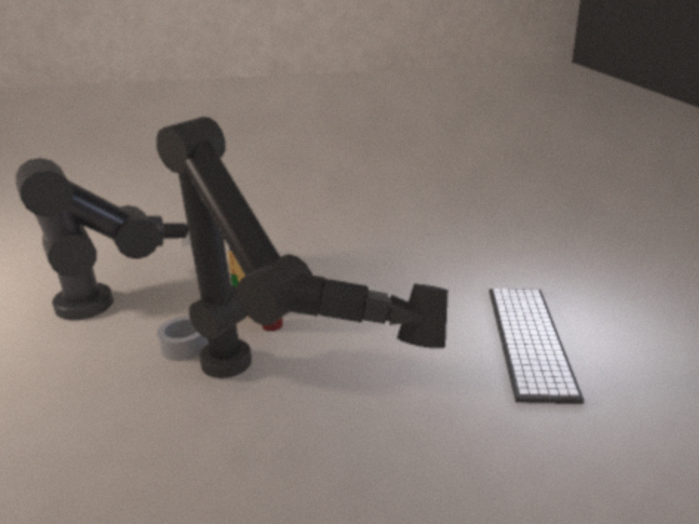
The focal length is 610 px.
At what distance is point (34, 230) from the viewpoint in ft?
6.600

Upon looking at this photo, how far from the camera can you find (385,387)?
48.67 inches

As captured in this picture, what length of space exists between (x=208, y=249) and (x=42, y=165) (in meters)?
0.506

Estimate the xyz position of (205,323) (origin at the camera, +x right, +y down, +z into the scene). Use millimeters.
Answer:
(-287, 123, 1229)

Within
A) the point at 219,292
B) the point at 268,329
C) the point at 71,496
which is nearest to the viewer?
the point at 71,496

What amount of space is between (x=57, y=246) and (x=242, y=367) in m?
0.529

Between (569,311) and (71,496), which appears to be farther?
(569,311)

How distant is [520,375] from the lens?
48.39 inches

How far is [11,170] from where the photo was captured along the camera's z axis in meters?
2.578

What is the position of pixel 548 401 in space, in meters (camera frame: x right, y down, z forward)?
(0.385, 0.270, 1.170)

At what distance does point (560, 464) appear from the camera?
3.395ft

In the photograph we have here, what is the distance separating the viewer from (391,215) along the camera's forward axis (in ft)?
6.699

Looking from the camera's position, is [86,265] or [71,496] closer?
[71,496]

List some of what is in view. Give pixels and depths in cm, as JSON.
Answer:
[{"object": "keyboard", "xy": [533, 348], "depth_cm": 131.0}, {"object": "cup", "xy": [431, 317], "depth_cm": 91.1}]

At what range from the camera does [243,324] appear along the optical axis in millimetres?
1462

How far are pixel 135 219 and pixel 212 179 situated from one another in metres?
0.566

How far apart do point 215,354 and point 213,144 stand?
0.440m

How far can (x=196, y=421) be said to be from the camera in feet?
3.819
